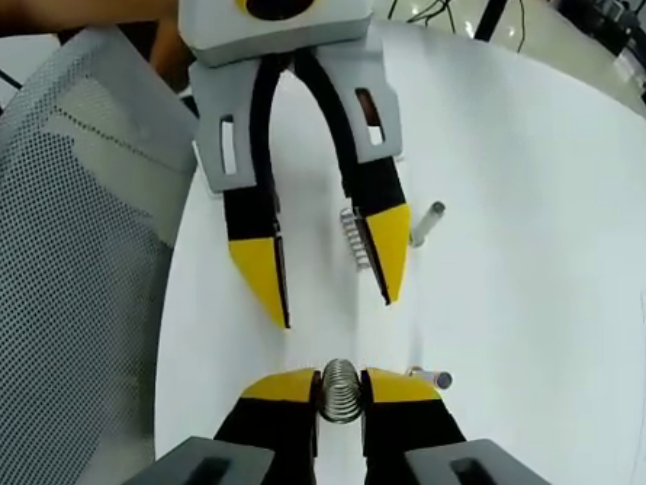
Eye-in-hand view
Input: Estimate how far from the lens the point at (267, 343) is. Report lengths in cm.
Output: 22.2 centimetres
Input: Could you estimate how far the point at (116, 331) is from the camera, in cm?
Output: 21.3 centimetres
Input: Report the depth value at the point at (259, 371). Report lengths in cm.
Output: 21.4 centimetres
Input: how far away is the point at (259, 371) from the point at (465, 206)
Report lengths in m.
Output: 0.234 metres
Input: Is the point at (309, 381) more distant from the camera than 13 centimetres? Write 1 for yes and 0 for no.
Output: 0
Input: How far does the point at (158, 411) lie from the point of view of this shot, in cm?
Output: 19.8 centimetres
